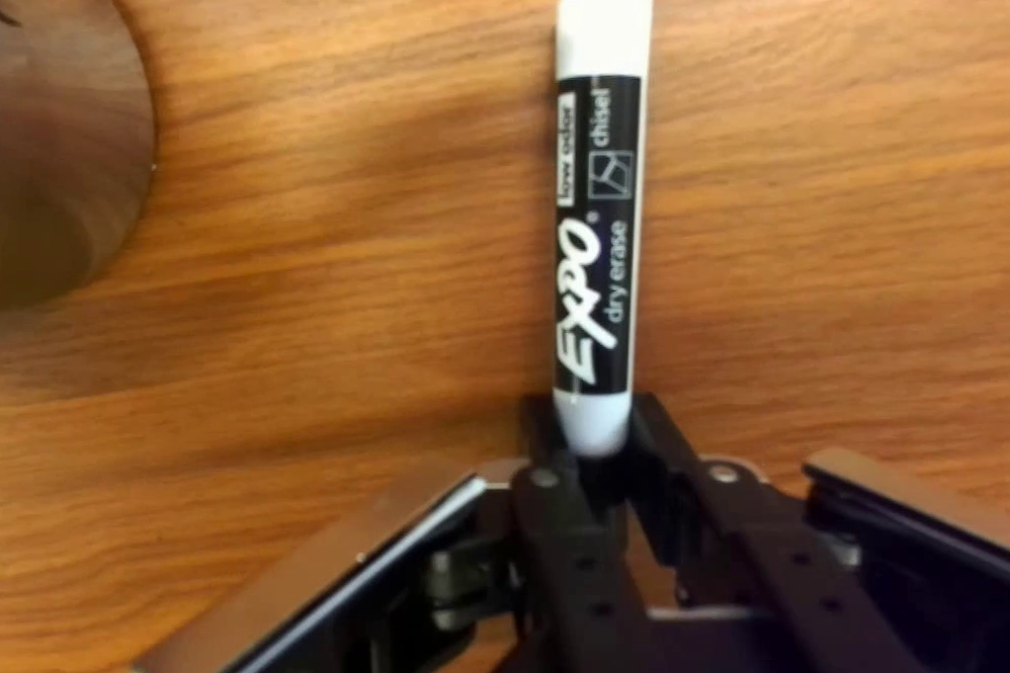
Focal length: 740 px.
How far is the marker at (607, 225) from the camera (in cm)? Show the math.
Real span ~ 1.6 cm
Endpoints: (556, 223), (640, 227)
Apparent span = sqrt((640 - 556)**2 + (227 - 223)**2) = 84 px
Distance from the camera = focal length * real span / apparent span = 740 * 1.6 / 84 = 14.1 cm
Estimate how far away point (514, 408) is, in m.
0.178
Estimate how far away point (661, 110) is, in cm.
16.0
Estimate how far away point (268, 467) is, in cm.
18.7
